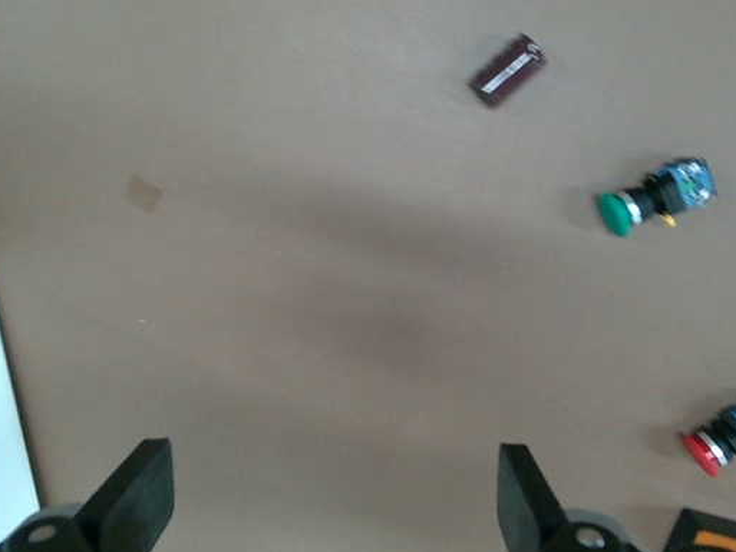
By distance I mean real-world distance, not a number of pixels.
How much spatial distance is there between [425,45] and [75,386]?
1.460 ft

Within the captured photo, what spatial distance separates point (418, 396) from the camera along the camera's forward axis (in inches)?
19.89

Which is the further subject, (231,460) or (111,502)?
(231,460)

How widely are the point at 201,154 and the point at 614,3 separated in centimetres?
34.9

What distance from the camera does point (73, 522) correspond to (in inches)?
4.44

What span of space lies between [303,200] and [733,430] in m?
0.413

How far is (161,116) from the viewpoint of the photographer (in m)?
0.461

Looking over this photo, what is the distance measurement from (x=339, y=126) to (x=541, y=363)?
0.878ft

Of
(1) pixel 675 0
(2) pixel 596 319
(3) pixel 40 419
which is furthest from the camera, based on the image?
(3) pixel 40 419

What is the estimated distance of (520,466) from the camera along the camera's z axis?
13.3 cm

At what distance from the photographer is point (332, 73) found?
0.440 m

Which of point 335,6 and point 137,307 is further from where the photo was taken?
point 137,307

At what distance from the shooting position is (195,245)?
48.7cm

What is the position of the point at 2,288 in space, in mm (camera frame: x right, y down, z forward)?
(-338, 12, 514)

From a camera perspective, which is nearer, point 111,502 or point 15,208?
point 111,502

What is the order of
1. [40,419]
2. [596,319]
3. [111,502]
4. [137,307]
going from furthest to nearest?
[40,419]
[137,307]
[596,319]
[111,502]

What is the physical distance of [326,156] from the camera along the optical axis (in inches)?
18.01

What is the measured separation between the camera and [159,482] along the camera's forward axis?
0.481 feet

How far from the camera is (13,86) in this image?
0.466m

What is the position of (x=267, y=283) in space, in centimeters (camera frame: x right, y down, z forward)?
(-8.8, 0.6, 49.0)

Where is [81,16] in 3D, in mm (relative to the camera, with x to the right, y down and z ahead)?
(-235, -213, 446)

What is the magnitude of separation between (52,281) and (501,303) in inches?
15.91
